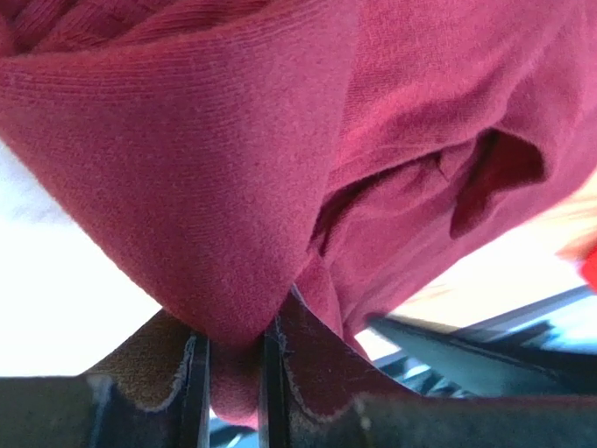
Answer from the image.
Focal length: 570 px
Compare the depth of the surface at (249, 263) and the surface at (89, 351); which is closer to the camera?

the surface at (249, 263)

What's the z-distance of the surface at (516, 16) from the camera in centimetres?

17.6 cm

Need the farther of the surface at (86, 368) and the surface at (329, 85) from the camera.

the surface at (86, 368)

Tell me the distance between the surface at (89, 351) and the surface at (86, 368). (Unit: centimetres)

1.0 cm

If I'm looking through this camera, how far away is the surface at (193, 109) in centimetres?

7.9 cm

Estimate the distance from the camera to the surface at (176, 183). (Unit: centimetres)

8.5 cm

